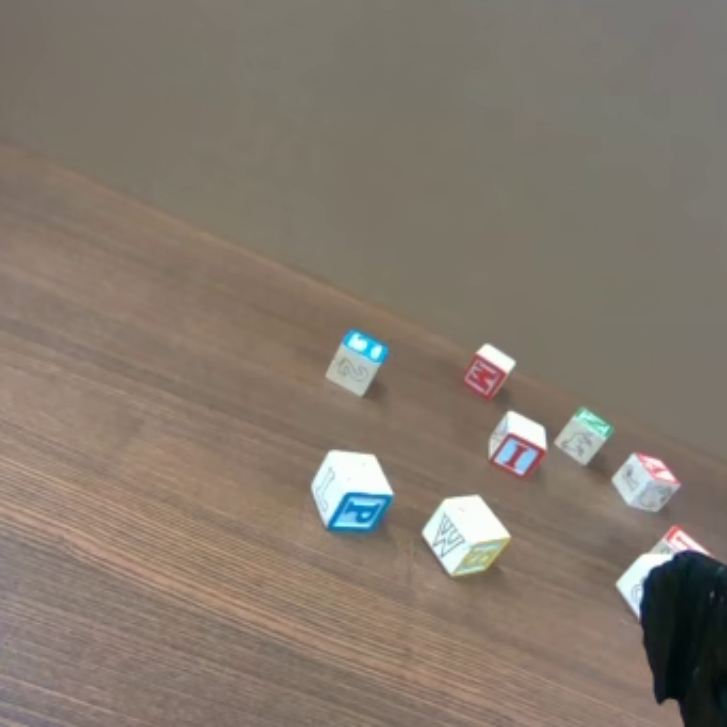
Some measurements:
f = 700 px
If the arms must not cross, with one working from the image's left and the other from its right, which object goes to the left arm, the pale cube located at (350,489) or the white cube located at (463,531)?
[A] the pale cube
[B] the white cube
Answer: A
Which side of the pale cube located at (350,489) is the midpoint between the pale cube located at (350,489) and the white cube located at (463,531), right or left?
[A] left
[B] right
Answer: B
